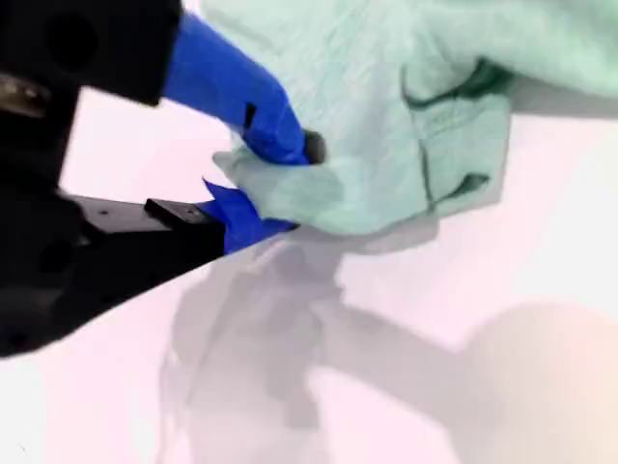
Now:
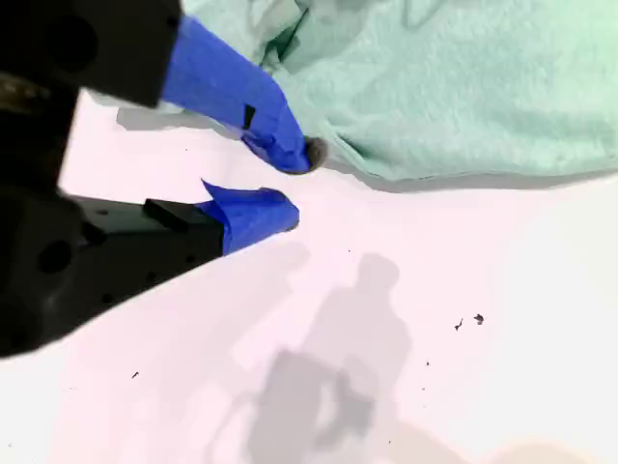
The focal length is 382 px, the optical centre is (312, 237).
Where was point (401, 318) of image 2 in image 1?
out of view
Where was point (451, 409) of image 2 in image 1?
out of view
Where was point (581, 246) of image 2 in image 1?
out of view
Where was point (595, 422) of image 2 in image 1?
out of view
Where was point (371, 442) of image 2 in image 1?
out of view
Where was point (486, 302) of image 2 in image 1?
out of view
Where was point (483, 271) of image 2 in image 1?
out of view
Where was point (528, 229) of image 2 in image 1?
out of view
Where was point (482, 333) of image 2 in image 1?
out of view
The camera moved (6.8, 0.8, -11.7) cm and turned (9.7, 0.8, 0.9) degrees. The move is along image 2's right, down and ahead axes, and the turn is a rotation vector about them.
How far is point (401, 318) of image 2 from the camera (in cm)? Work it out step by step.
Same point in image 1: out of view, so can't triangulate
Depth ~ 12.4 cm
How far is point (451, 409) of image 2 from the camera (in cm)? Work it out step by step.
Same point in image 1: out of view, so can't triangulate
Depth ~ 11.1 cm
